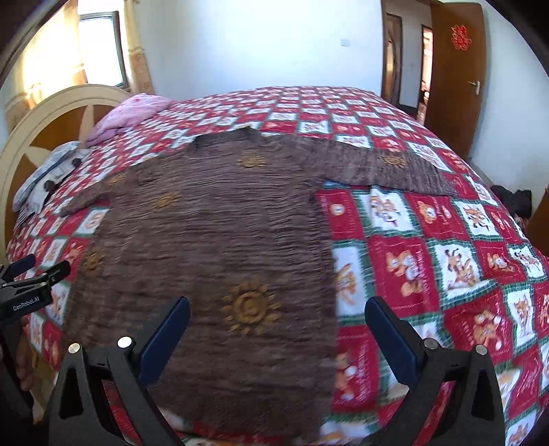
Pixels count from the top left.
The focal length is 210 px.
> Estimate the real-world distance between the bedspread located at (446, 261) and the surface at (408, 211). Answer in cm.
Approximately 8.6 centimeters
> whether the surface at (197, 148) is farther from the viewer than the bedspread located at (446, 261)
Yes
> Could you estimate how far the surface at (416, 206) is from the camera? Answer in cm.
Approximately 24.8 centimeters
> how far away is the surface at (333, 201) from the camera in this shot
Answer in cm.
Approximately 26.8 centimeters
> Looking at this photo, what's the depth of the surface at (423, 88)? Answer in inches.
Approximately 96.8 inches
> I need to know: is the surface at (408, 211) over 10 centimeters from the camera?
Yes
